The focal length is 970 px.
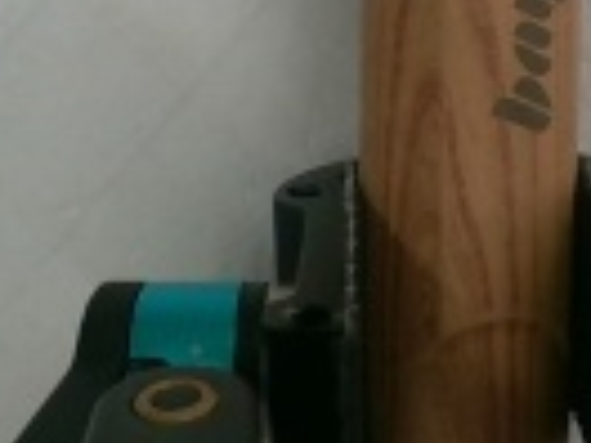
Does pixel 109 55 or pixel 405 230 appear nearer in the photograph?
pixel 405 230

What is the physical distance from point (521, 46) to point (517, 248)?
0.017m

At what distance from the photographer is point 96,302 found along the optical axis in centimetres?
8.1

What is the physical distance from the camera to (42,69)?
11.1 centimetres

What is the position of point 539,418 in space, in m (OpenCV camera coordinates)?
(0.021, 0.017, 0.083)

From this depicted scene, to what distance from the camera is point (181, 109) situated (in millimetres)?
110

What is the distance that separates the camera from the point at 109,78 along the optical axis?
111 millimetres

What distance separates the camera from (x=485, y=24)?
82 mm

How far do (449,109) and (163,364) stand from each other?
1.25 inches

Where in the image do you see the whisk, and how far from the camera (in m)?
(467,73), 0.082 m

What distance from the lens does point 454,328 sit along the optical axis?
0.081 metres

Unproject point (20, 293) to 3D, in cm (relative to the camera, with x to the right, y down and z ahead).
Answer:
(-3.1, 0.8, 11.2)

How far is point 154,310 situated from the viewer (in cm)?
8.0

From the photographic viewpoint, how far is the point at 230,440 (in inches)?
2.58

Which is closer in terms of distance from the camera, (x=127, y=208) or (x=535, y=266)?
(x=535, y=266)
